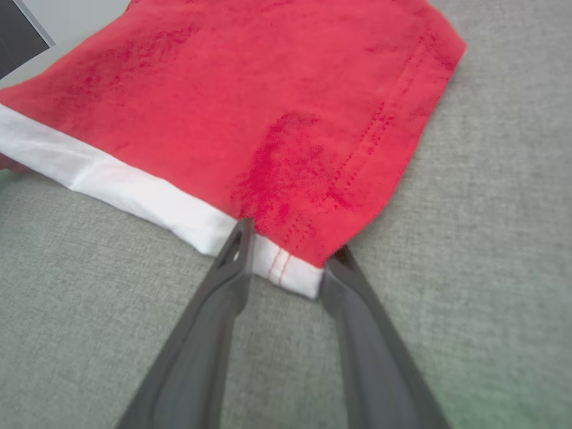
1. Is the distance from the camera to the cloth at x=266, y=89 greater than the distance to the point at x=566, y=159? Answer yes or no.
yes
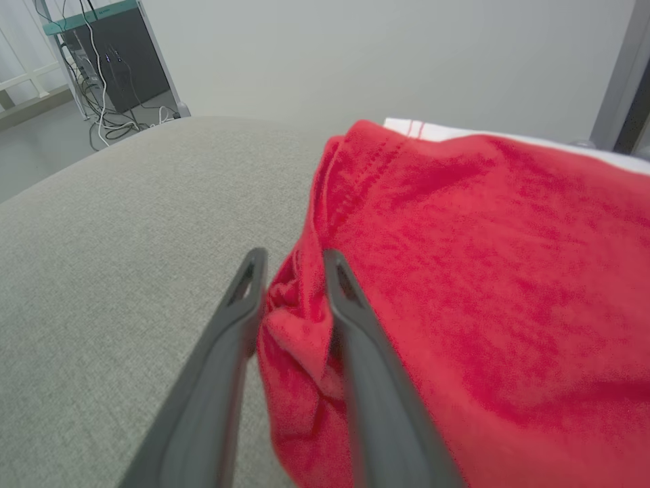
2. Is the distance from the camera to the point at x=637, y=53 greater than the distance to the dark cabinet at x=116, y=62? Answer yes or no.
no
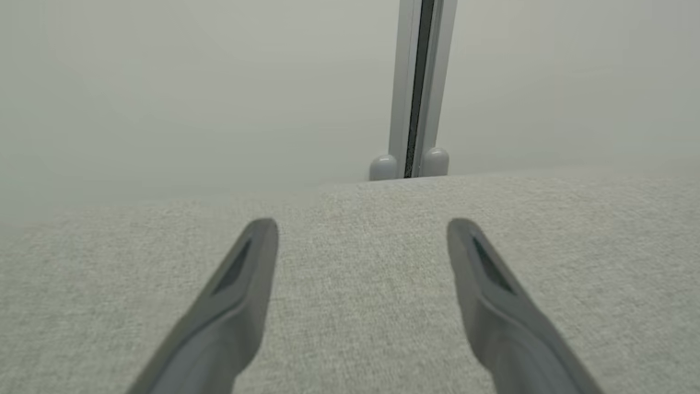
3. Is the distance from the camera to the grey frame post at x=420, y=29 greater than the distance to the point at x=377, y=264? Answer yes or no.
yes
